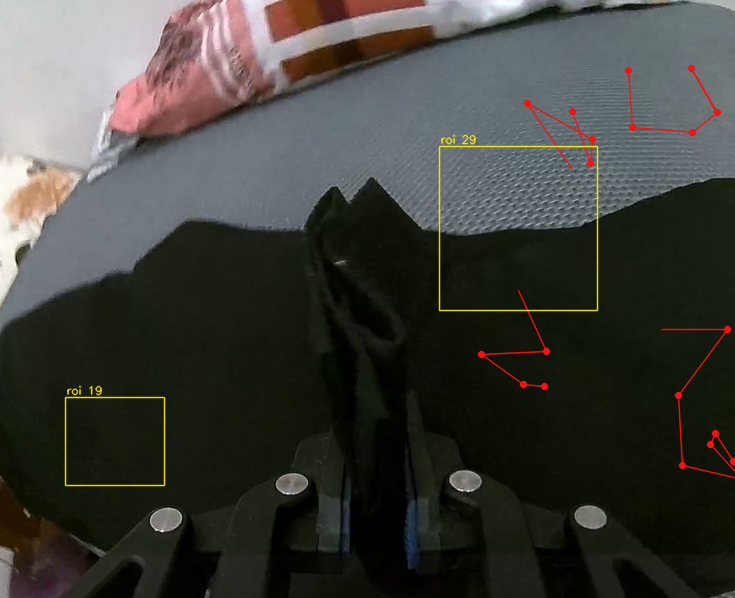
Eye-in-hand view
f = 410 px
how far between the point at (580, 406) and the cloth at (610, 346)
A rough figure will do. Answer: 3 centimeters
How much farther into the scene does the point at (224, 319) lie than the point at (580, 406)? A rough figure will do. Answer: 9 centimeters
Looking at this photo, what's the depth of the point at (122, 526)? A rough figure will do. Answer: 17 centimeters
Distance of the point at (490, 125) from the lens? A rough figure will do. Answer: 27 centimeters
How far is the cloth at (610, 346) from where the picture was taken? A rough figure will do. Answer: 14 centimeters
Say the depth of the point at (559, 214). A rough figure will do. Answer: 20 centimeters
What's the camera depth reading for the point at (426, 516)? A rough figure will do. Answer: 7 centimeters
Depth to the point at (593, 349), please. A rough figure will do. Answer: 15 centimeters
